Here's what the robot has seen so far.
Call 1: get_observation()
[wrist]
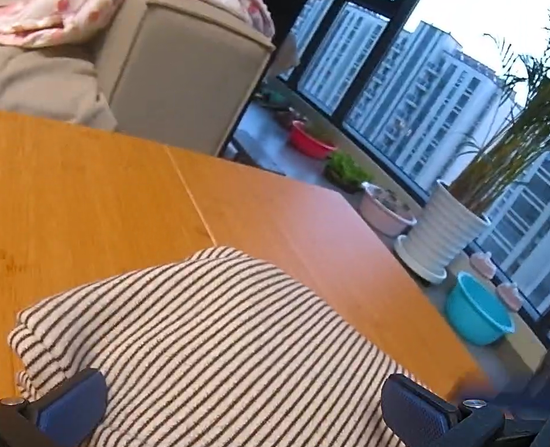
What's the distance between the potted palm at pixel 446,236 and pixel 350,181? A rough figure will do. roughly 0.7 m
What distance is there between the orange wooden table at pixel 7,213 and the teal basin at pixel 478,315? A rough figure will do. I'd say 1.8 m.
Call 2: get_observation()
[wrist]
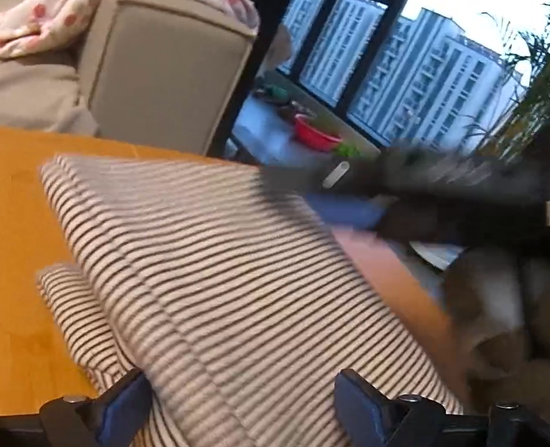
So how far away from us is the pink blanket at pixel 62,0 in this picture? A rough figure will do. Looks like 0.7 m.
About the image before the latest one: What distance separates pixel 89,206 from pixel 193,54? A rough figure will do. Just about 0.4 m.
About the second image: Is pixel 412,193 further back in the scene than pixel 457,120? nope
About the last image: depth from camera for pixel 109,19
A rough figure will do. That's 0.6 m.
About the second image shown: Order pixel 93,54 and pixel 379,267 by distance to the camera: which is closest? The nearer one is pixel 379,267.
